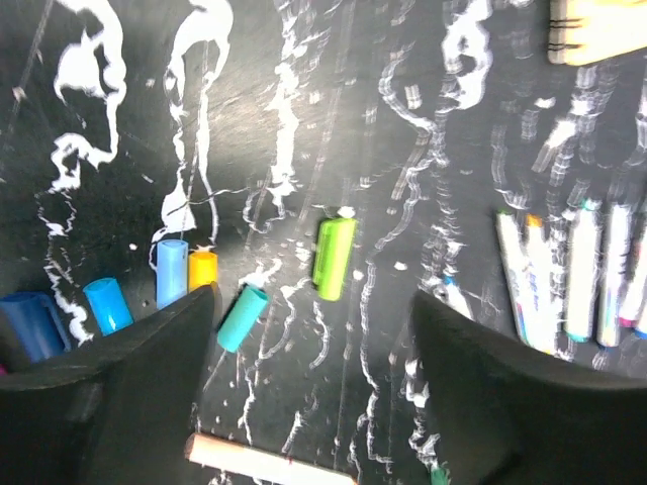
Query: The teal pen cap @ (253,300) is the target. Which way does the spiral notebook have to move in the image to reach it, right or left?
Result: left
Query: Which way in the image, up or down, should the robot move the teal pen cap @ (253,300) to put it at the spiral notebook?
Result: up
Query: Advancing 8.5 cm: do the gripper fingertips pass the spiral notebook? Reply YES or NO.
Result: NO
